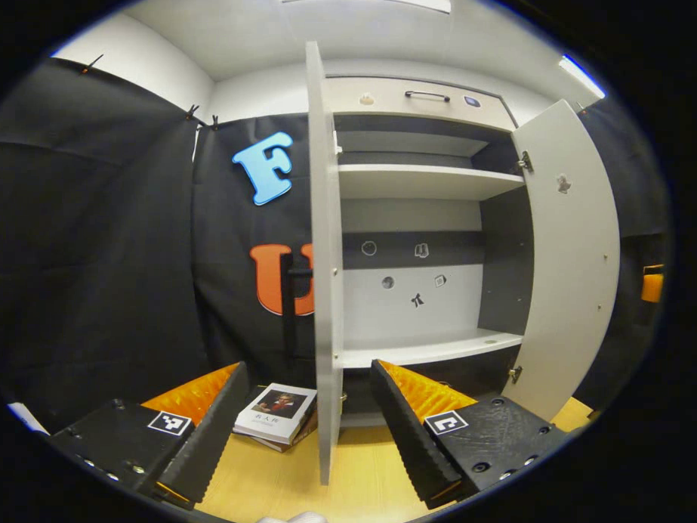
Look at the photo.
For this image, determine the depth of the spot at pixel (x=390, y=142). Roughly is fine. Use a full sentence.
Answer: The image puts the spot at pixel (x=390, y=142) at a depth of 620 millimetres.
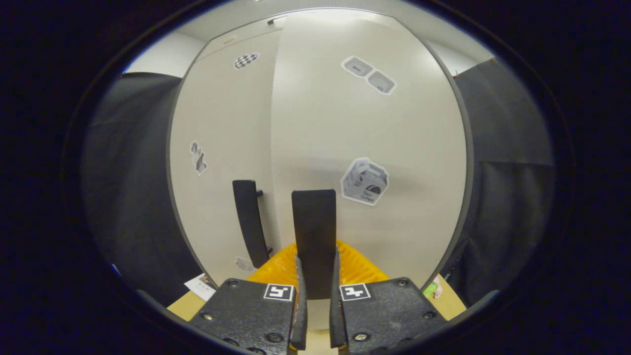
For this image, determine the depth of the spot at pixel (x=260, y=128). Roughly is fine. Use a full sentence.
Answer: The image puts the spot at pixel (x=260, y=128) at a depth of 184 millimetres.
